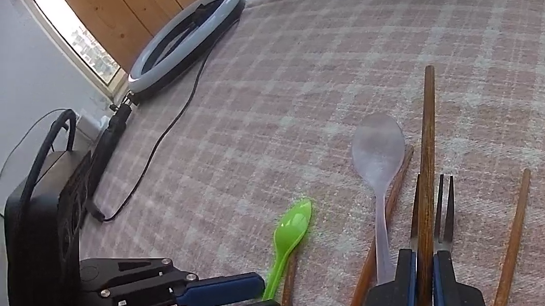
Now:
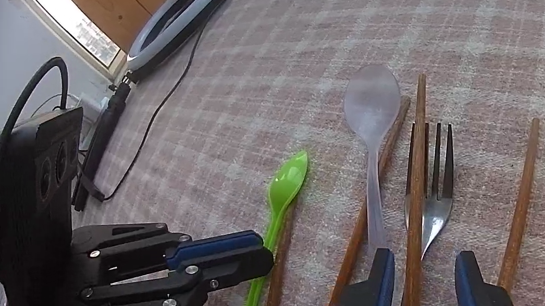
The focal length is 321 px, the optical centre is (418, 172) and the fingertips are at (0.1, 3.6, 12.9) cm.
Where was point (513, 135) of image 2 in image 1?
[507, 184]
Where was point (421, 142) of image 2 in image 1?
[428, 182]
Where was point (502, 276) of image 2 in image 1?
out of view
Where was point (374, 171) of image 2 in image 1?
[382, 214]
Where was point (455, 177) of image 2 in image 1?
[454, 222]
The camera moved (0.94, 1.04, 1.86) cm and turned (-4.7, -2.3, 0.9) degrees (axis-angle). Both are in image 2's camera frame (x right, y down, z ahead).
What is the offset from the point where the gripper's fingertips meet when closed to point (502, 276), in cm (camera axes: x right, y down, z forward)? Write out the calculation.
In image 1: out of view, so can't triangulate
Estimated depth ~ 13.3 cm
Right of the camera ~ 3.7 cm
Down from the camera ~ 4.6 cm
From the fingertips = (right, down, depth) - fingertips = (3.7, 4.6, 13.3) - (0.1, 3.6, 12.9) = (3.6, 1.0, 0.4) cm
Is that point where the fingertips would close? maybe
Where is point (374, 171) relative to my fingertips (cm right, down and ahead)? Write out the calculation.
In image 1: (382, 214)
Lens distortion: small
With the camera's turn undone = (382, 214) rotated by (4.7, 2.3, -0.9) degrees = (396, 188)
Disparity in x = 396 - 374 = 22 px
Pixels from centre = 396 - 418 = -22 px
Depth = (focal length * move right - pixels from centre * move ahead) / disparity = (321 * 0.94 - (-22) * 1.86) / 22 = (301.74 - (-40.92)) / 22 = 342.66 / 22 = 15.6 cm
Right of the camera = (x - centre x) * depth / focal length = (374 - 418) * 15.6 / 321 = -2.1 cm
Down from the camera = (y - centre y) * depth / focal length = (171 - 172) * 15.6 / 321 = 0.0 cm
From the fingertips = (right, down, depth) - fingertips = (-2.1, 0.0, 15.6) - (0.1, 3.6, 12.9) = (-2.2, -3.6, 2.7) cm
Is that point where the fingertips would close? no
